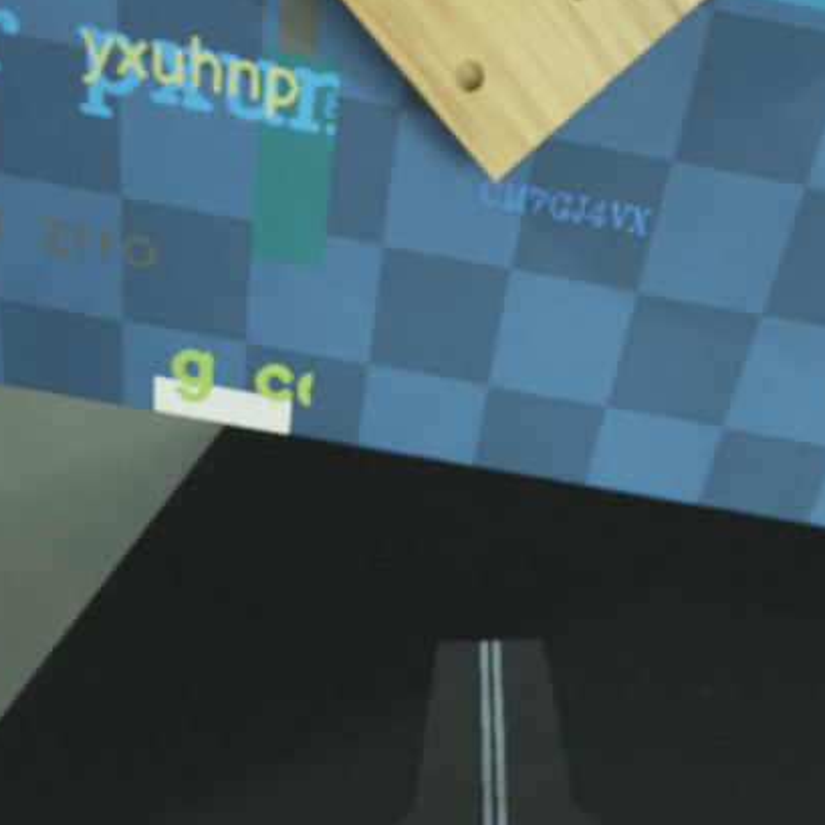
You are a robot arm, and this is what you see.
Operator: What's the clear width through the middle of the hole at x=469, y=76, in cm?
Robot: 0.9
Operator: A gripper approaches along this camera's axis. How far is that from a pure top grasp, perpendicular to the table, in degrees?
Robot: 26
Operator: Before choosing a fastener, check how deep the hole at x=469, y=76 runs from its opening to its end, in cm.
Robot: 0.7
